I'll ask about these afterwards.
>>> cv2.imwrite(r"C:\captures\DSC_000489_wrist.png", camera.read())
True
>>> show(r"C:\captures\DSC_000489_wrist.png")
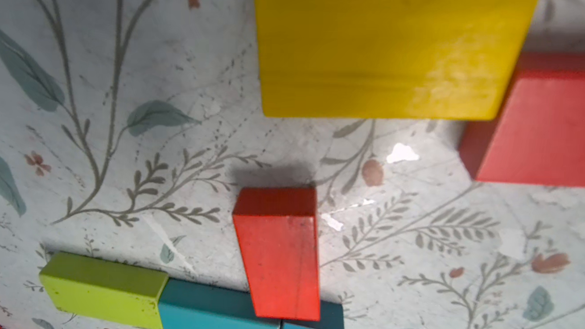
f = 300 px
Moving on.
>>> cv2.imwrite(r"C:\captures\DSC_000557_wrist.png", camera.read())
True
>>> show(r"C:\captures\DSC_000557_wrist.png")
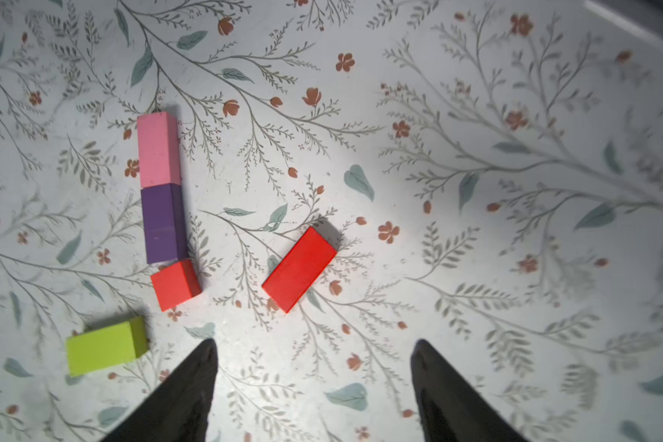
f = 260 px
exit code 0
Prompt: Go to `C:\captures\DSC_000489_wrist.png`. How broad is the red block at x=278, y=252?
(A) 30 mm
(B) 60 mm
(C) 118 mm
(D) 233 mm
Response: (A) 30 mm

